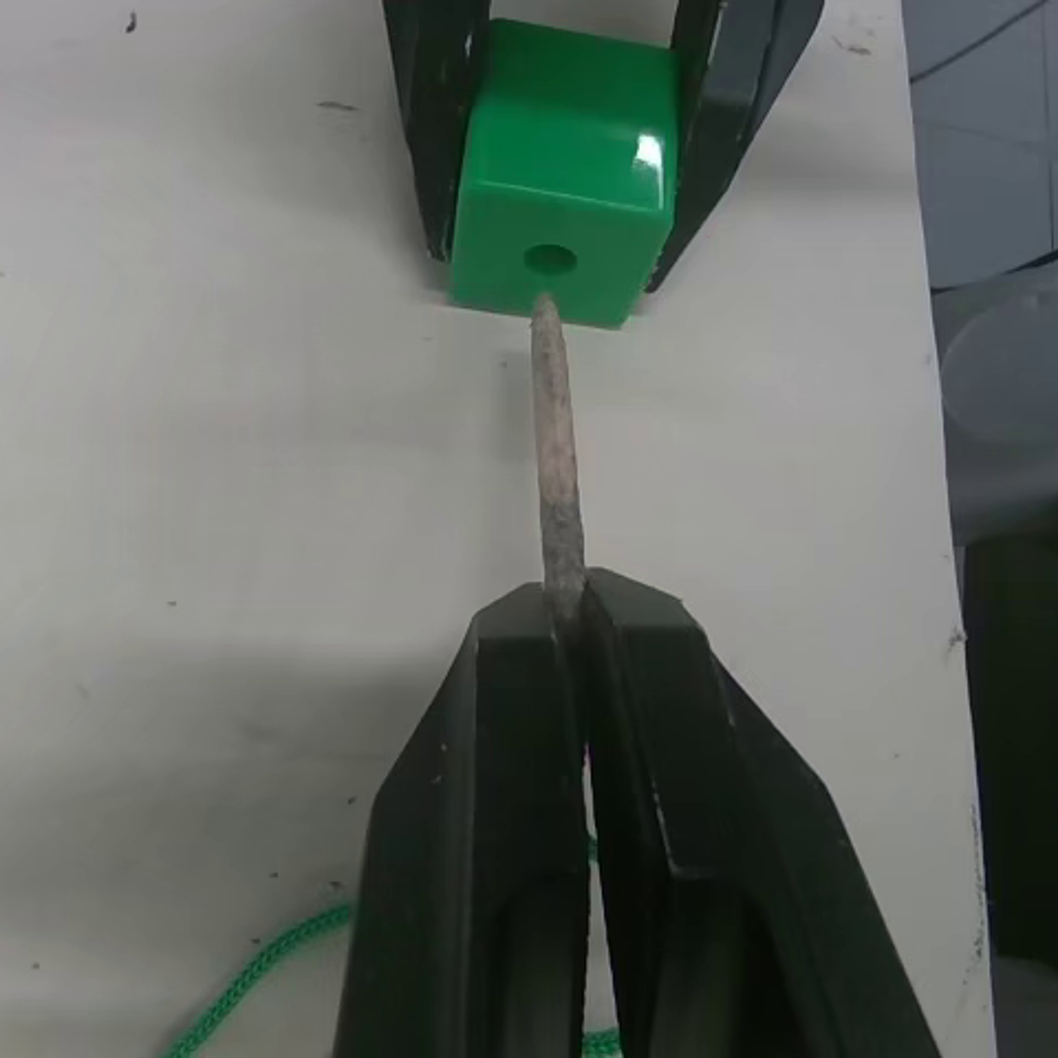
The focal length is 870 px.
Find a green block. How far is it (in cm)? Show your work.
Location: (565, 210)
Opposite edges: (463, 159), (673, 191)
Size in pixels = √((673 − 463)² + (191 − 159)²) = 212 px
Actual size ≈ 2.8 cm
Depth = focal length × actual size / size in pixels = 870 × 2.8 / 212 = 11.5 cm
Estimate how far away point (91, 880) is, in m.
0.104
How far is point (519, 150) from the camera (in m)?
0.112
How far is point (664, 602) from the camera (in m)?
0.083
